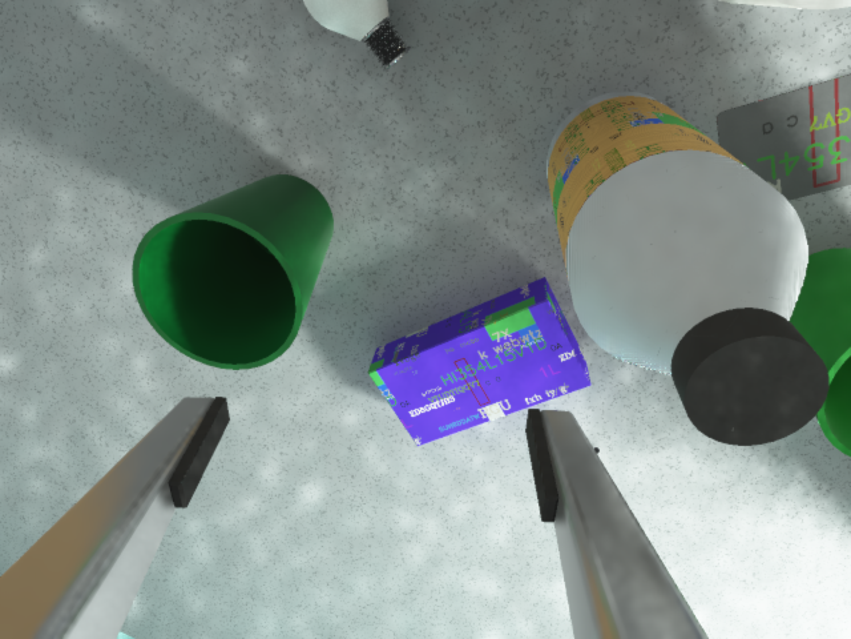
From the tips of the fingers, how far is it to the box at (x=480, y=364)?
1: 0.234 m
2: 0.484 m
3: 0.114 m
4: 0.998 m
1
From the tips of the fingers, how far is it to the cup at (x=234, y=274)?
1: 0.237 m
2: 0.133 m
1
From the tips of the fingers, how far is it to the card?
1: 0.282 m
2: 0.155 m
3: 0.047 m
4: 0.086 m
1
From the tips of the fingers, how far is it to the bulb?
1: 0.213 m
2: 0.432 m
1
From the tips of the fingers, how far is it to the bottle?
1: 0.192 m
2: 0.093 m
2
